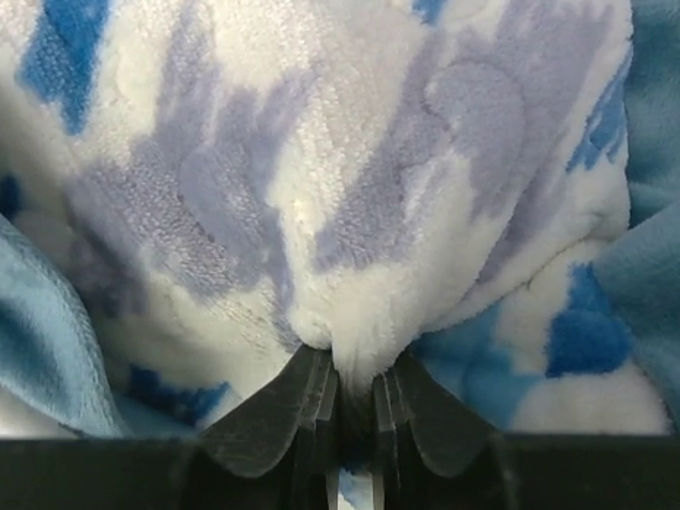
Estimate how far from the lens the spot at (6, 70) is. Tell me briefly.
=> Somewhere near 141 millimeters.
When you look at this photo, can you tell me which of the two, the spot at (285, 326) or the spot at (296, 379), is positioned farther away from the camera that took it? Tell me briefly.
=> The spot at (285, 326) is further away.
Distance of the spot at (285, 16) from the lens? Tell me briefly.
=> The camera is 120 millimeters from the spot at (285, 16).
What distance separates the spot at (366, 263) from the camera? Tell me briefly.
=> Its depth is about 119 millimeters.
